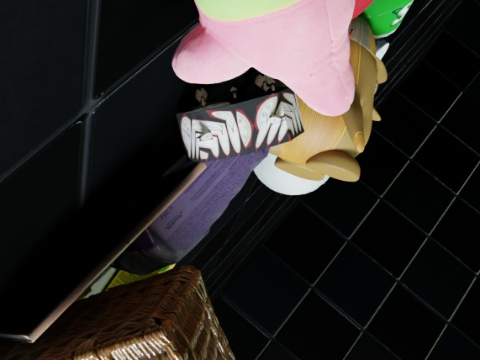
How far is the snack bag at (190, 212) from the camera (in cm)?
81.3
